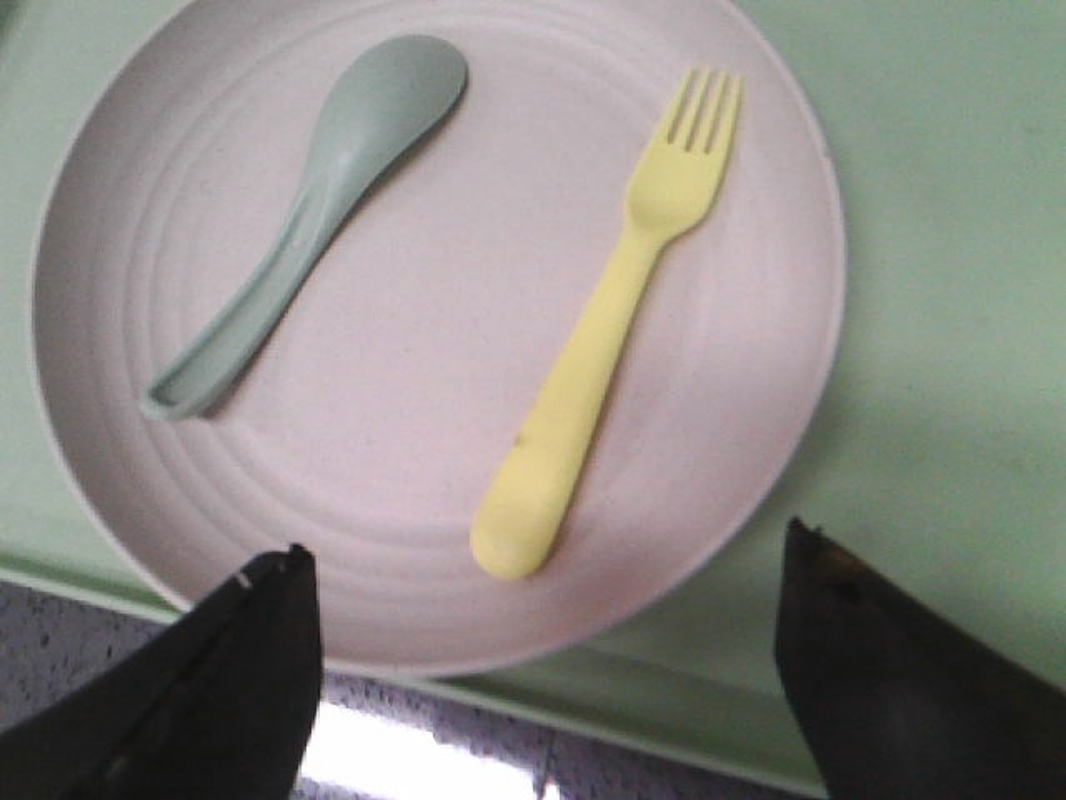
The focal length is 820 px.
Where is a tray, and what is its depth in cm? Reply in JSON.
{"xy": [930, 465], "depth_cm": 22.5}
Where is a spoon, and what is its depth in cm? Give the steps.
Position in the image: (402, 87)
Edge pixels: (141, 411), (439, 39)
Apparent size = √((439 − 141)² + (411 − 39)²) = 477 px
Real size ≈ 14.8 cm
Depth = focal length × real size / apparent size = 820 × 14.8 / 477 = 25.4 cm
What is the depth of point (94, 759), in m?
0.067
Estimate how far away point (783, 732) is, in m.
0.209
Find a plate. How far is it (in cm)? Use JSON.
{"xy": [357, 445], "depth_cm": 24.0}
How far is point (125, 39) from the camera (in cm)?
29.4
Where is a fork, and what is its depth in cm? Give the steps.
Position in the image: (675, 182)
Edge pixels: (493, 573), (726, 73)
Apparent size = √((726 − 493)² + (573 − 73)²) = 552 px
Real size ≈ 16.4 cm
Depth = focal length × real size / apparent size = 820 × 16.4 / 552 = 24.4 cm
